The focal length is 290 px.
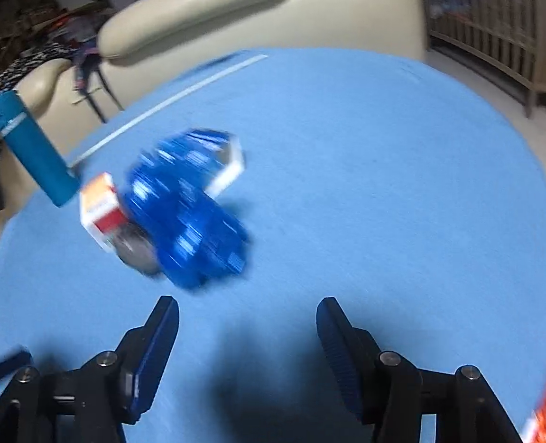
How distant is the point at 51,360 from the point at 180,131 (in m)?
0.38

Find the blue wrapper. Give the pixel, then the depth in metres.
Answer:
(188,216), 0.190 metres

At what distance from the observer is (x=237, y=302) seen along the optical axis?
0.21 metres

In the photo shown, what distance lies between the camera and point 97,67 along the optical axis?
609 millimetres

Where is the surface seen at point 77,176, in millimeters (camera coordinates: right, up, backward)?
(-367, 88, -457)

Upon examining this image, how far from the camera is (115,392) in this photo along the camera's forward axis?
0.202ft

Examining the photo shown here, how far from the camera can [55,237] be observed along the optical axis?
341mm

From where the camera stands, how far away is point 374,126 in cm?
31.9

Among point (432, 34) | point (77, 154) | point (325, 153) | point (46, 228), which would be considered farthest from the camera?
point (432, 34)

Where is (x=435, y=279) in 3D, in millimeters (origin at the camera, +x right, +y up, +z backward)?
(117, -40, -182)

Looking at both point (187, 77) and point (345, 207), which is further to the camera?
point (187, 77)

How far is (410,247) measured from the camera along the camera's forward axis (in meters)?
0.20

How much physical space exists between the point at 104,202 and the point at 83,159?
33.6 centimetres

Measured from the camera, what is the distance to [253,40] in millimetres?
627

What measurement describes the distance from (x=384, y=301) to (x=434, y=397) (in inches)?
4.76

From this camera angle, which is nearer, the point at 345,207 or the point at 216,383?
the point at 216,383

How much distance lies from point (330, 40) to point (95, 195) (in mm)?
661

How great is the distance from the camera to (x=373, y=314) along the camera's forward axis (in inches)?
7.06
